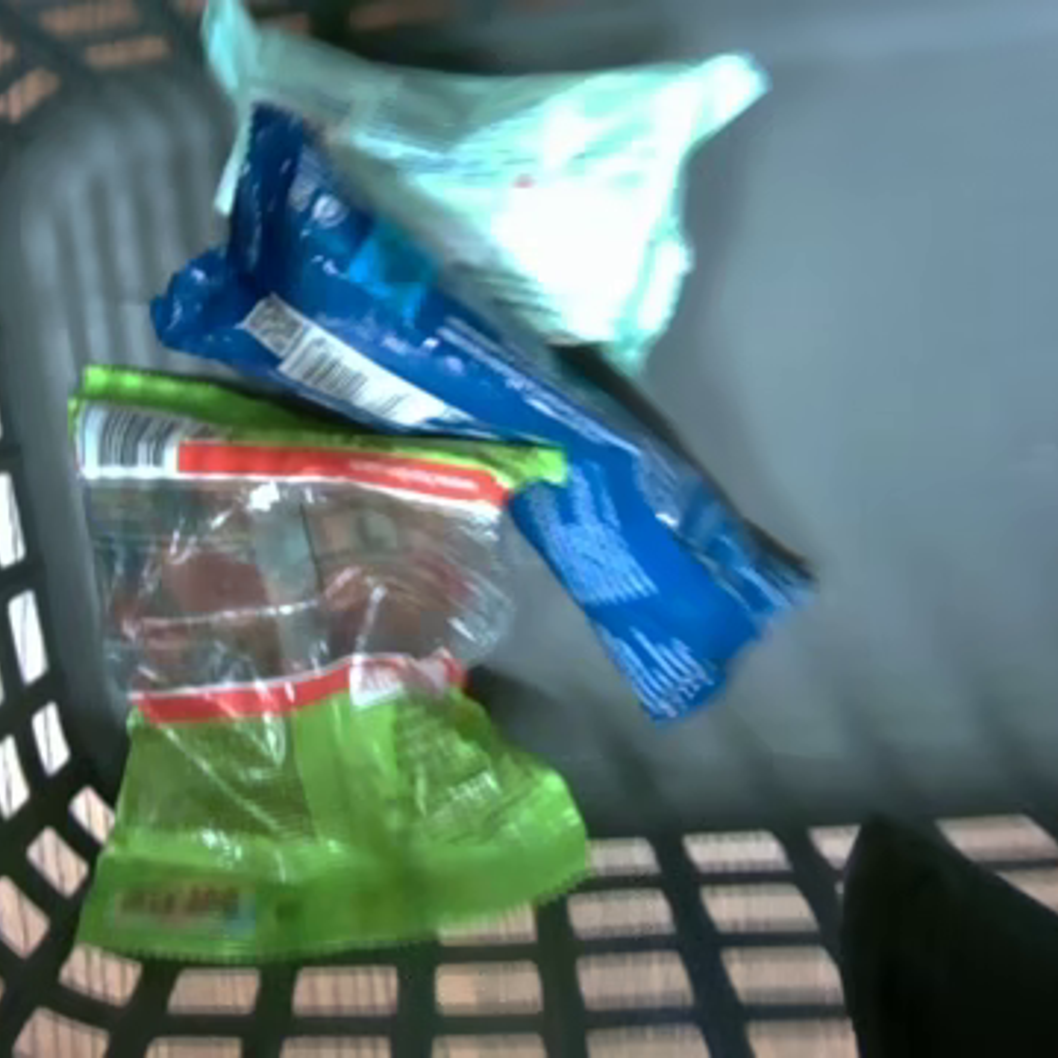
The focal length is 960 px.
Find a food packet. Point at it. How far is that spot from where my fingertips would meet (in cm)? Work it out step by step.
Where the fingertips would meet: at (390, 870), depth ~ 9.5 cm
Food packet: at (342, 821), depth ~ 25.2 cm
Ahead = object depth - fingertip depth = 25.2 - 9.5 = 15.7 cm
Right of the fingertips ~ -1.4 cm
Down from the fingertips ~ 4.2 cm
Total distance = sqrt(ahead**2 + right**2 + down**2) = sqrt(15.7**2 + (-1.4)**2 + 4.2**2) = 16.3 cm
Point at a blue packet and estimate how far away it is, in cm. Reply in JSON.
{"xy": [315, 304], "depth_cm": 21.3}
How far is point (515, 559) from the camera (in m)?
0.287
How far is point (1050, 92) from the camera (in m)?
0.251
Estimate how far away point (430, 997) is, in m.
0.237
